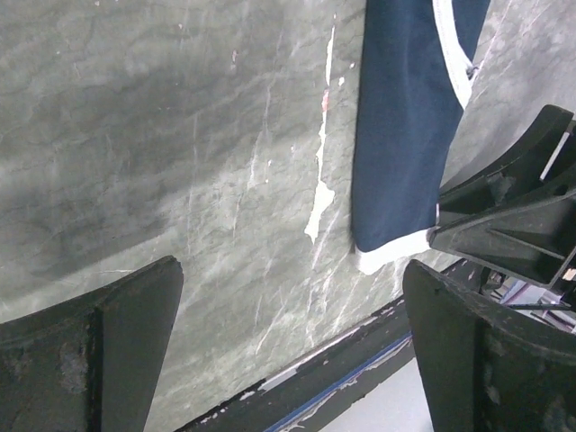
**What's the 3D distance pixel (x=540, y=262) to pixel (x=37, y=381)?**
About 0.274 m

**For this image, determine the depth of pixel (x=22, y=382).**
About 0.068 m

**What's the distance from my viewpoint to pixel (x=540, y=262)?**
About 0.246 m

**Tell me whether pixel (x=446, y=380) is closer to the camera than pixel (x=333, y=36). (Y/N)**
Y

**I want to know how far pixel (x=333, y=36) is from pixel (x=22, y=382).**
About 0.163 m

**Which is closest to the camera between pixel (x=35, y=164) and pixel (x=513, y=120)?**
Pixel (x=35, y=164)

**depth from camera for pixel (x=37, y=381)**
About 0.072 m

